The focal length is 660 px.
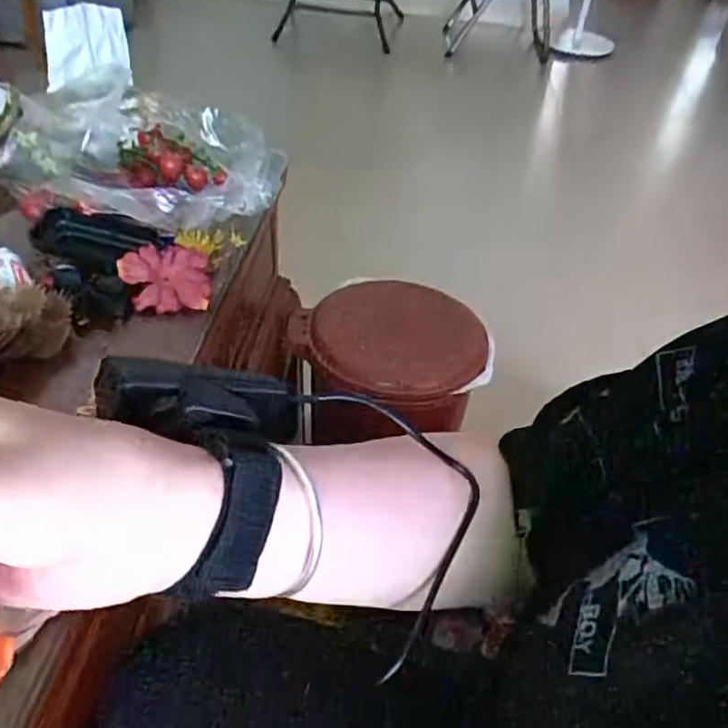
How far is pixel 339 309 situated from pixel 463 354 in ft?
0.662

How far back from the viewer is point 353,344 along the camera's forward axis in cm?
96.3

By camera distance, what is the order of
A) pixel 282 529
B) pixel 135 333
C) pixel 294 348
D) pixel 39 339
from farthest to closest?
pixel 294 348
pixel 135 333
pixel 39 339
pixel 282 529

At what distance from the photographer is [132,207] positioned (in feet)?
2.123

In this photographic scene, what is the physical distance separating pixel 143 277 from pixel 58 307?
0.080 meters

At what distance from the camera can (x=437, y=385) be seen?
0.865 metres

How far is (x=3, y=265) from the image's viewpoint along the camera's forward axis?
595 mm

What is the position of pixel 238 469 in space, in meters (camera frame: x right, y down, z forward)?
(-0.043, 0.036, 0.225)

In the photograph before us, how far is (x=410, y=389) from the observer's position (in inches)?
33.75

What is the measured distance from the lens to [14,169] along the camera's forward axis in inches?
25.88

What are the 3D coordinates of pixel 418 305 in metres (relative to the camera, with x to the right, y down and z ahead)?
(0.081, -0.086, 0.982)

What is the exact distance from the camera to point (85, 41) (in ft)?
2.342

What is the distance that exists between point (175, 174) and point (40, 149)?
151mm

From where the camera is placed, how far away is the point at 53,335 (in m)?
0.543

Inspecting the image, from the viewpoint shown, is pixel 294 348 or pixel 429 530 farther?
pixel 294 348

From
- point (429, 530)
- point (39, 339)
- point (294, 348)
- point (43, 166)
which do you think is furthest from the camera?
point (294, 348)

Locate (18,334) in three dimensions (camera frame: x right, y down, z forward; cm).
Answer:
(-27.2, -2.3, 52.1)

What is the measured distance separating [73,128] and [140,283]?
0.195 metres

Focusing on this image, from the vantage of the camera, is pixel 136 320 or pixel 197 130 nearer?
pixel 136 320

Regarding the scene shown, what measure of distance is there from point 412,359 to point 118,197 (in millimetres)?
481

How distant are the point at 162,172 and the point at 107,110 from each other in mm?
85

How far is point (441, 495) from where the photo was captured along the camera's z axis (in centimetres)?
31.7

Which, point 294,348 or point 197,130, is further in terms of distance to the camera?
point 294,348
